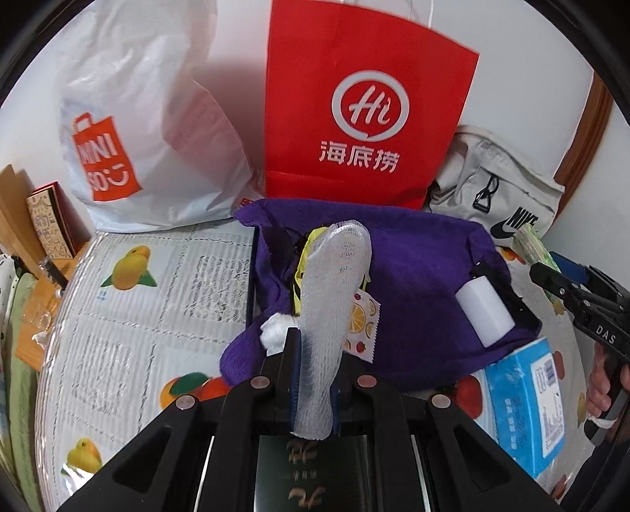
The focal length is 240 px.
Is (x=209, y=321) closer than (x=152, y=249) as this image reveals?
Yes

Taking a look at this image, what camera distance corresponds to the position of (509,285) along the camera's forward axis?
25.1cm

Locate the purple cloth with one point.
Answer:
(425, 275)

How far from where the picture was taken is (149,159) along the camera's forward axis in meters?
0.163

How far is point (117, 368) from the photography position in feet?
0.551

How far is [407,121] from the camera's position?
21.8 cm

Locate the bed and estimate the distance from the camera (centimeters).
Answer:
(157, 295), 22.1 centimeters

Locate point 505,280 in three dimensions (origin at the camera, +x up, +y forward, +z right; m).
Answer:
(-0.010, 0.257, 0.271)

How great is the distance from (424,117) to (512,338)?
284 mm

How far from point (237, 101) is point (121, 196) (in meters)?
0.214

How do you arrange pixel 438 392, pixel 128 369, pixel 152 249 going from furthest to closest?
pixel 152 249 > pixel 438 392 > pixel 128 369

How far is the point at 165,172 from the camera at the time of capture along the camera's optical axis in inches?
7.25

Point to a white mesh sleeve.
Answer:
[330, 299]

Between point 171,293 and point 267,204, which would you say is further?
point 267,204

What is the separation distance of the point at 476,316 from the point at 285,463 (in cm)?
25.2

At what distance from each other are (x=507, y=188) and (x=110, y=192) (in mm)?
528

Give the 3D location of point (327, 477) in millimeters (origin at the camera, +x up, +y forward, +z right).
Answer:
(-119, 104, 9)

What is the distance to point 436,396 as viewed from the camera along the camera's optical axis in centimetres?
6.4

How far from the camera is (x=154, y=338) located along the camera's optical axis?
0.194 meters

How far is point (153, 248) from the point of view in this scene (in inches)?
9.95
